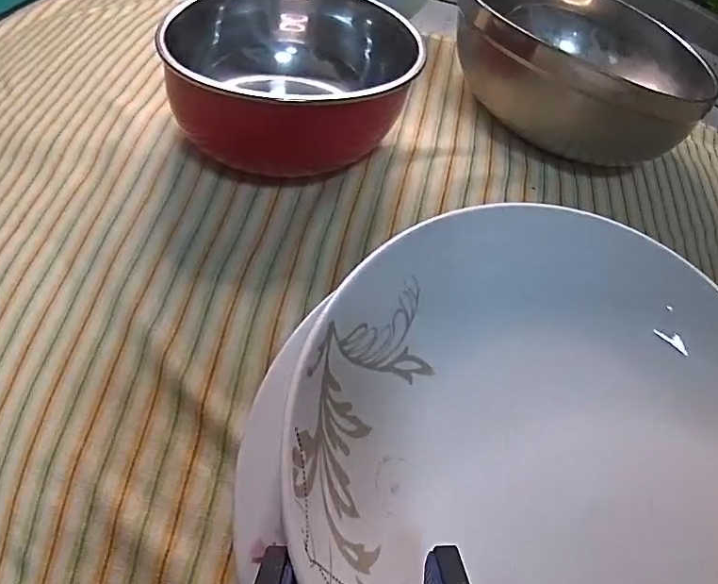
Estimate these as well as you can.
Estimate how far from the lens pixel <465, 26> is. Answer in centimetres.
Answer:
Approx. 26.5 cm
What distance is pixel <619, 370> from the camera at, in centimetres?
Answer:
Approx. 18.3 cm
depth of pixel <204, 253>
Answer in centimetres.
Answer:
Approx. 22.1 cm
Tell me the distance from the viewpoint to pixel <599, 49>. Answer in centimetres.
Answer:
Approx. 31.0 cm
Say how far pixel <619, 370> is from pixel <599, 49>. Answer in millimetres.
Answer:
Approx. 225 mm
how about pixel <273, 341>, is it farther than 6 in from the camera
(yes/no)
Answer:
Yes
